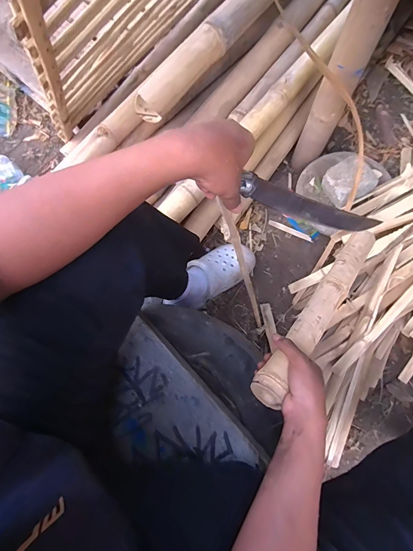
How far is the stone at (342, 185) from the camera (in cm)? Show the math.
Edge pixels: (331, 203), (381, 172)
Actual size ~ 15.5 cm
Apparent size = sqrt((381 - 331)**2 + (203 - 172)**2) = 59 px
Focal length ~ 320 px
Distance = focal length * actual size / apparent size = 320 * 15.5 / 59 = 84.1 cm
